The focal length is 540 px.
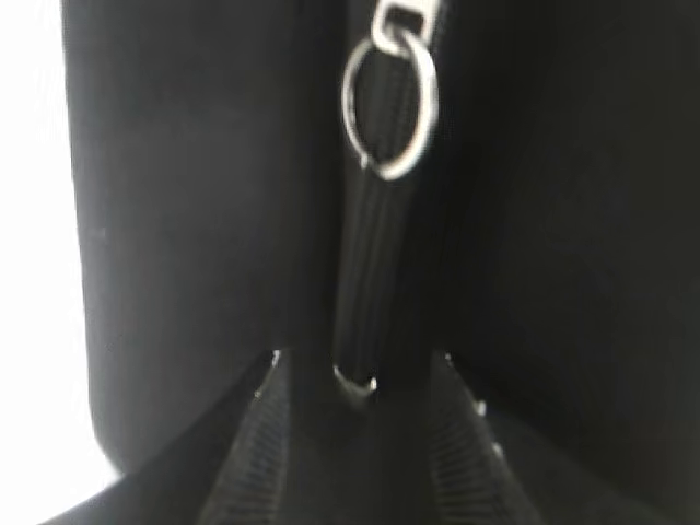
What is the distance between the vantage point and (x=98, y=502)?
0.215 ft

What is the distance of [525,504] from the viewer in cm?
6.5

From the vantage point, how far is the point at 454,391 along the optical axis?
9.8 centimetres

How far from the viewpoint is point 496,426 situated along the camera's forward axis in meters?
0.085

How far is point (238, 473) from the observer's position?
0.246 feet

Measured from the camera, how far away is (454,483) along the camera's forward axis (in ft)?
0.319

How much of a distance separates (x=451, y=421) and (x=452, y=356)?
0.051 feet

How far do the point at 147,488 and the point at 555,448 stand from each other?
0.057 meters

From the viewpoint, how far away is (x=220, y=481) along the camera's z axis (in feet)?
0.230

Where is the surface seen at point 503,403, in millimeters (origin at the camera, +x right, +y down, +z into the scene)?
(26, 27, 93)

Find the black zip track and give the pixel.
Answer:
(372, 263)

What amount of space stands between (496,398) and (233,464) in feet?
0.151

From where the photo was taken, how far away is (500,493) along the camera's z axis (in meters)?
0.070

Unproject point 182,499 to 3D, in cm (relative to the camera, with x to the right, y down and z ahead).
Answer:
(-2.0, 3.1, 6.6)
